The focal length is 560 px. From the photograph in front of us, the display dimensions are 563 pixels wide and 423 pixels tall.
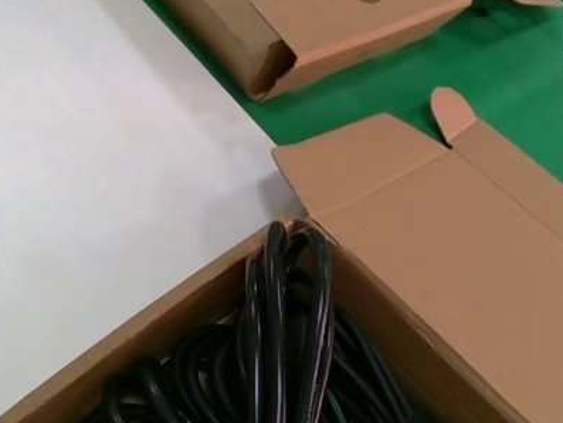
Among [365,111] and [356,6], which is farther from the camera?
[365,111]

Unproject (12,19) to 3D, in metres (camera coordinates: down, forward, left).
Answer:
(-0.121, 0.363, 0.170)

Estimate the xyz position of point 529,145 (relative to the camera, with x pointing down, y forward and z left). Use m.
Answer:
(-0.049, 0.414, -0.187)

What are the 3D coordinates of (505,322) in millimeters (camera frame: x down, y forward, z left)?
(64, 308, -128)

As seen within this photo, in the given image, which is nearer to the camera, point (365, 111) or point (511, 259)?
point (511, 259)

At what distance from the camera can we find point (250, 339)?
0.674 feet

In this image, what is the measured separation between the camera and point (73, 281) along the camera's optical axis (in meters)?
0.273

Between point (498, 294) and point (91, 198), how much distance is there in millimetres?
236

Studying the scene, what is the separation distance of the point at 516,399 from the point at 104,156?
0.261 meters

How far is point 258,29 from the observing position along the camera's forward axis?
343mm

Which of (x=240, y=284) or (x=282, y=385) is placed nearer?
(x=282, y=385)

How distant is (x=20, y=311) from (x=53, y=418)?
0.065 m

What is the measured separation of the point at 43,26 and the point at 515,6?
40.1 cm

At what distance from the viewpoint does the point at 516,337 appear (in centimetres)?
30.5

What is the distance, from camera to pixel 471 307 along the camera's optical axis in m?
0.308

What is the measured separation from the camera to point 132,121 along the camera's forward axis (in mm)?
337

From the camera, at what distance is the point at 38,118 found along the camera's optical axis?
0.323 m

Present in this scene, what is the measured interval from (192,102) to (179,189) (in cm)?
6.7

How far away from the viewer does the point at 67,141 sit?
1.046ft

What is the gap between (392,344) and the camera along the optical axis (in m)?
0.253

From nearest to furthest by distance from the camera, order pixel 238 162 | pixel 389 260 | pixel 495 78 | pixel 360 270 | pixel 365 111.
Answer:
pixel 360 270 < pixel 389 260 < pixel 238 162 < pixel 365 111 < pixel 495 78

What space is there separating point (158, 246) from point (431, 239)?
158mm

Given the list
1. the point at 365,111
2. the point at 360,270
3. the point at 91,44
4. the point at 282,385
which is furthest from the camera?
the point at 365,111
